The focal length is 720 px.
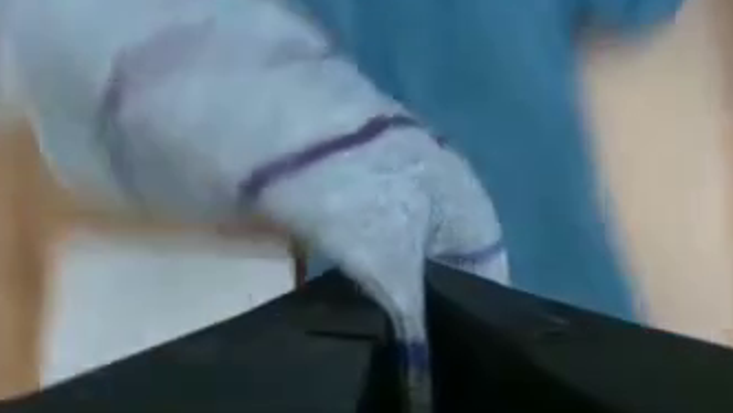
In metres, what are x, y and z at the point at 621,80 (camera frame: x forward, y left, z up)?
(0.174, -0.061, 0.031)

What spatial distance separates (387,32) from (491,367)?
0.331ft

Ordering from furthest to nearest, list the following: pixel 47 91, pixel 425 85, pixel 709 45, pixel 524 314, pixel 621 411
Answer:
1. pixel 709 45
2. pixel 425 85
3. pixel 47 91
4. pixel 524 314
5. pixel 621 411

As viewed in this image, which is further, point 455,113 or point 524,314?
point 455,113

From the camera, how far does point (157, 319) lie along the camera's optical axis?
14.4cm

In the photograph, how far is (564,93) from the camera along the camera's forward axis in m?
0.159

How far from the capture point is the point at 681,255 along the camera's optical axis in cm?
17.5

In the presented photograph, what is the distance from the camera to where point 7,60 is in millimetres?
130

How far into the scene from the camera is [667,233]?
17.5 centimetres

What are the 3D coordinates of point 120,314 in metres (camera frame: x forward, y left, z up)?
(0.142, 0.050, -0.022)

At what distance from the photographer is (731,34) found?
0.601 feet

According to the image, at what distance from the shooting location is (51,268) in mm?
139

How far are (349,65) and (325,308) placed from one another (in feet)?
0.260

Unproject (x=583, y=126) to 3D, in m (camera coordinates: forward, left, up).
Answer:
(0.163, -0.049, 0.018)

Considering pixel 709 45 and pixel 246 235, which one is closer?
pixel 246 235

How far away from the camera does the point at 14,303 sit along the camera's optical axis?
137 millimetres

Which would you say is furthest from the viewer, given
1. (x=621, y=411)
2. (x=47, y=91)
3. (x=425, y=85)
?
(x=425, y=85)

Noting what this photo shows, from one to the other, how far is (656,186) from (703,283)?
0.026 metres

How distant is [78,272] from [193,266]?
0.074 ft

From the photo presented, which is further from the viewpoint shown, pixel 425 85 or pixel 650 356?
pixel 425 85

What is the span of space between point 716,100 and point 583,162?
0.151 feet

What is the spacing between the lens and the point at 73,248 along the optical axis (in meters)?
0.140

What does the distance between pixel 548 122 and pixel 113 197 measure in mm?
93
